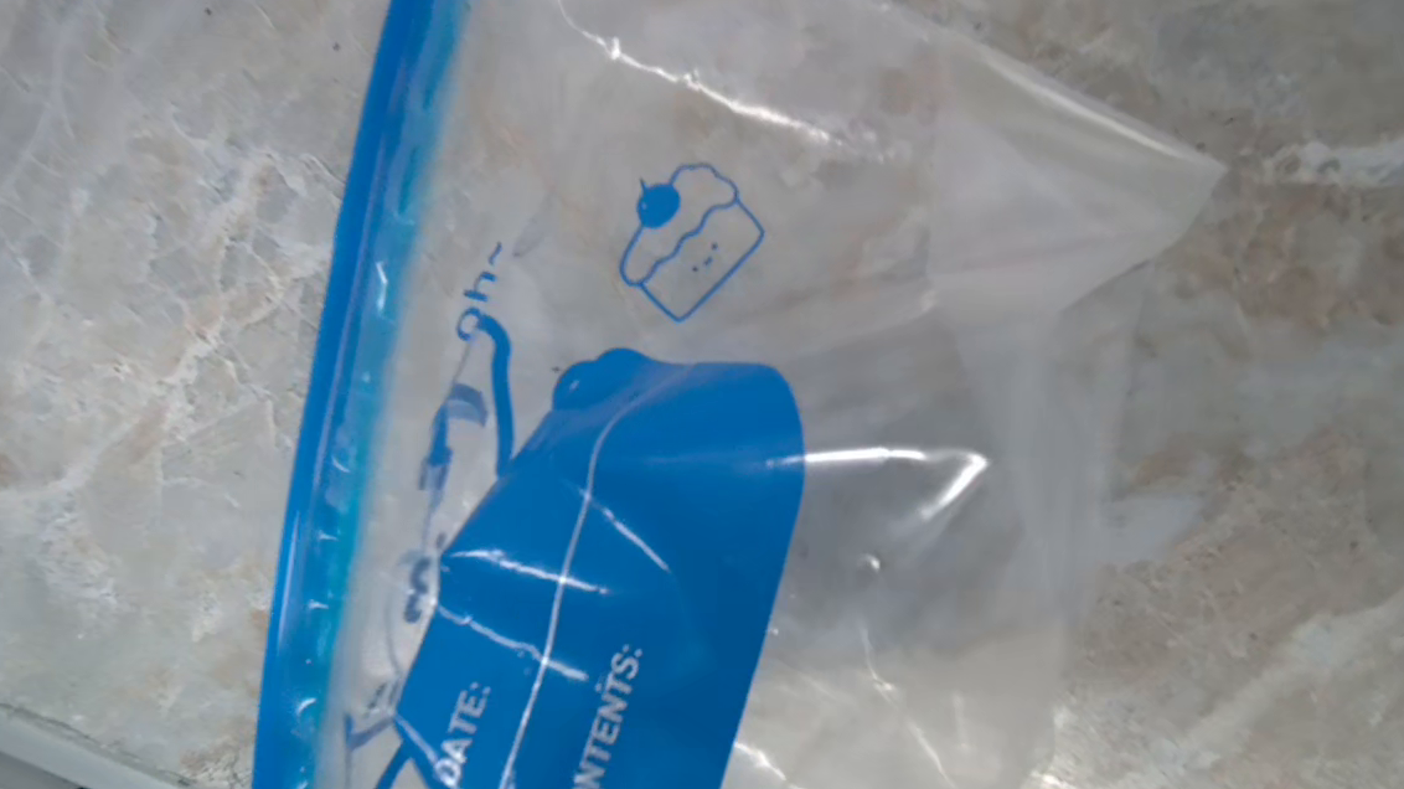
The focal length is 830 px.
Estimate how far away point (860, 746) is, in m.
0.18
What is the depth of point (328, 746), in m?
0.19
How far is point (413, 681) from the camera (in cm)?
12.1
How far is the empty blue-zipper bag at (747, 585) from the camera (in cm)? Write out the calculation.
Actual size: about 17.0 cm
Edge pixels: (298, 448), (1059, 680)
Size in the image = sqrt((1059 - 298)^2 + (680 - 448)^2) = 796 px
Depth = focal length * actual size / size in the image = 830 * 17.0 / 796 = 17.7 cm
